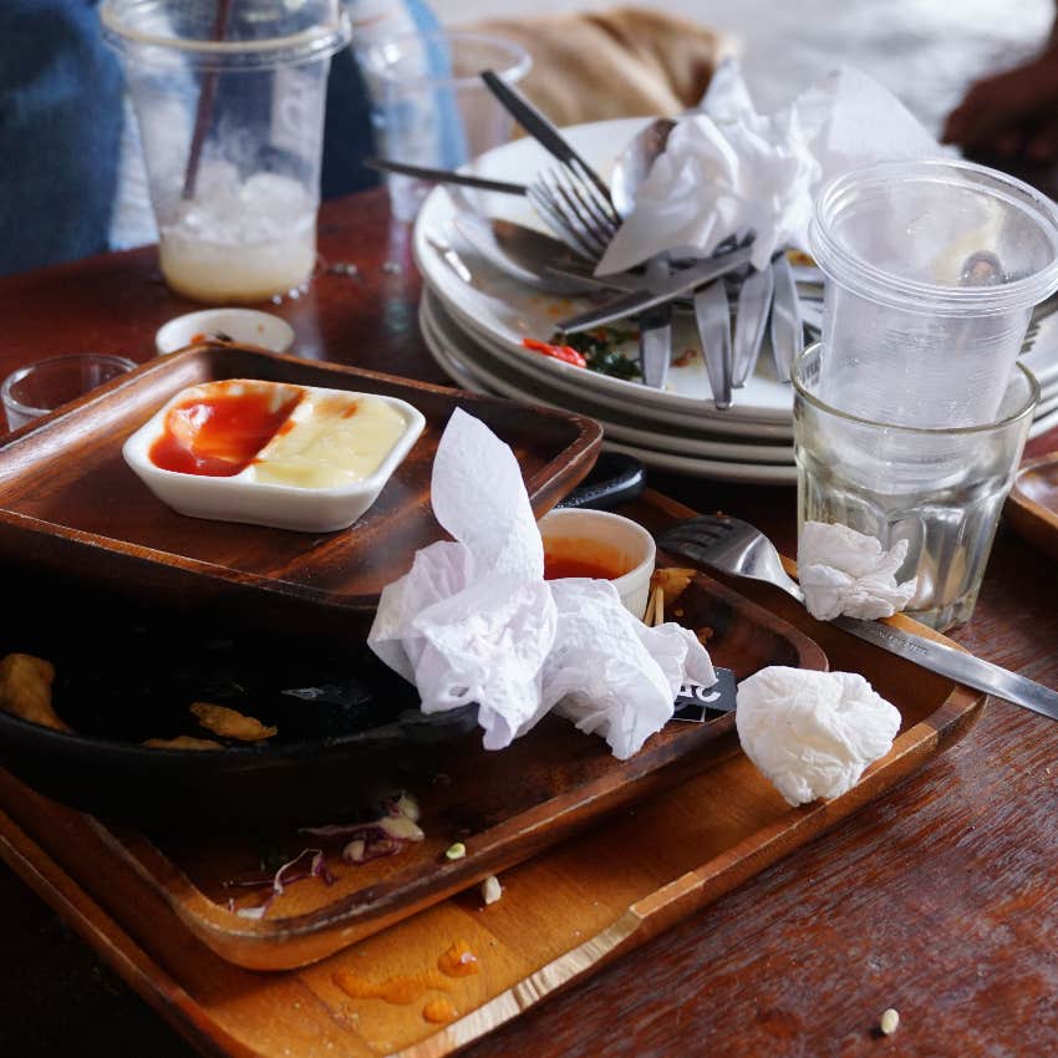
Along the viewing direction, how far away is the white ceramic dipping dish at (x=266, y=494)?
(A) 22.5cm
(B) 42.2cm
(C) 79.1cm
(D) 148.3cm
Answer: (C)
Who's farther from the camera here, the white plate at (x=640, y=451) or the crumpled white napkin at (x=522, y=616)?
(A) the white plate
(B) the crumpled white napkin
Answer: (A)
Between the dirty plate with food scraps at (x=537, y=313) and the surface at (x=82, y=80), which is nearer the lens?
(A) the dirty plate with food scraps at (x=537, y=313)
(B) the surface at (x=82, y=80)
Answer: (A)
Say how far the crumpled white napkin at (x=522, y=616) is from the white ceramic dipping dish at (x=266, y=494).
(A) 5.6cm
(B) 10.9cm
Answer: (B)
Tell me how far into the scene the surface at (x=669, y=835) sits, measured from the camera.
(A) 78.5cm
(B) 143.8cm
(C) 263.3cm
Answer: (A)
